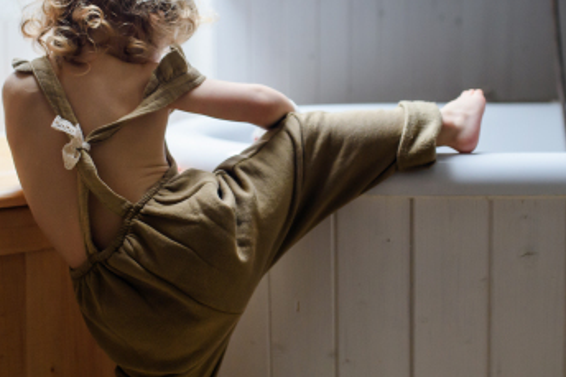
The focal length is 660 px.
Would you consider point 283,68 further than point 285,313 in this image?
Yes

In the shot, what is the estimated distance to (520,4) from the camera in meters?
1.96

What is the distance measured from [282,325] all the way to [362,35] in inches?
45.7

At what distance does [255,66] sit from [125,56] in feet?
3.29

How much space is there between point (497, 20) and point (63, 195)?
62.4 inches

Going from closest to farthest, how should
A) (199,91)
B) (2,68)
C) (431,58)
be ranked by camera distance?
(199,91) → (2,68) → (431,58)

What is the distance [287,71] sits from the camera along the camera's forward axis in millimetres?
1761

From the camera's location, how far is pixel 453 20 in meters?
1.91

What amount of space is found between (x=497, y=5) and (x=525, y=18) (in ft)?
0.34

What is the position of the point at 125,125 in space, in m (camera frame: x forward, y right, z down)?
(0.73, -0.17, -0.07)

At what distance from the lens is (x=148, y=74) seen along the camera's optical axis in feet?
2.47

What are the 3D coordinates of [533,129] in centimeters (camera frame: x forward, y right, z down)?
(154, 59, -14)

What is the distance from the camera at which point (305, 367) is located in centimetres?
86

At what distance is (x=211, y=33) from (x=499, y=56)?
2.93 feet

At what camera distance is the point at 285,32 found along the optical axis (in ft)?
5.73

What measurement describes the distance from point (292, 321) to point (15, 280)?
14.4 inches

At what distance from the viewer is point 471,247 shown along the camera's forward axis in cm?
80

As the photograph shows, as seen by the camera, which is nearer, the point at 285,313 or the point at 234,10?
the point at 285,313

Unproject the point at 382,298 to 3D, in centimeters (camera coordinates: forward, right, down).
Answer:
(82, 12, 13)

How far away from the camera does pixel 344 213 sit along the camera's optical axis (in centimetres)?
81

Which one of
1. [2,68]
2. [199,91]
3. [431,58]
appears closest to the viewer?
[199,91]

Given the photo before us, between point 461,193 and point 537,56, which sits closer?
point 461,193

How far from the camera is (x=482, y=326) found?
82 centimetres
